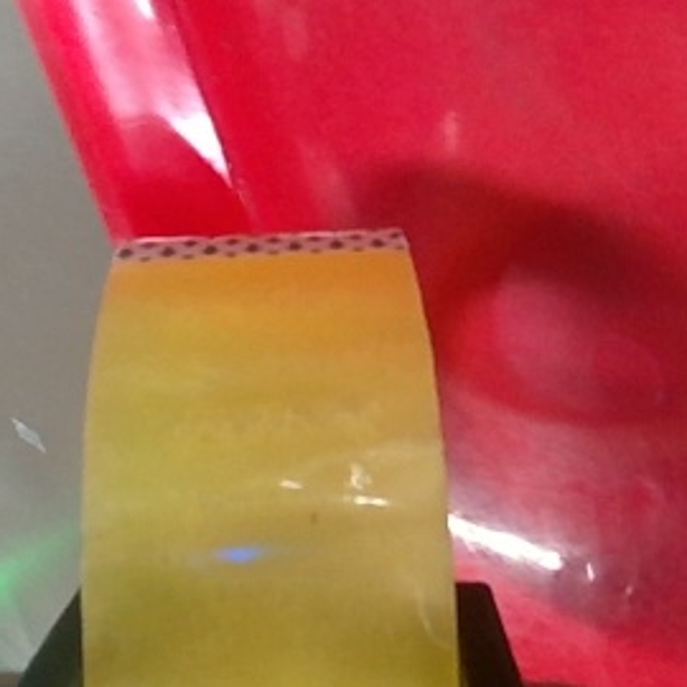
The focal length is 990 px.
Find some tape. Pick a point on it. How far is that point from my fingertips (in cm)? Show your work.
Where the fingertips would meet: pixel (295, 632), depth ~ 16.4 cm
Tape: pixel (270, 675), depth ~ 12.5 cm
Forward = object depth - fingertip depth = 12.5 - 16.4 = -3.9 cm
Right of the fingertips ~ -0.1 cm
Down from the fingertips ~ -0.9 cm
Total distance = sqrt(forward**2 + right**2 + down**2) = sqrt((-3.9)**2 + (-0.1)**2 + (-0.9)**2) = 4.0 cm
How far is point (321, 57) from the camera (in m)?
0.208
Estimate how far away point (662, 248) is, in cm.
16.7
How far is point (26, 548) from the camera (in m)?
0.676
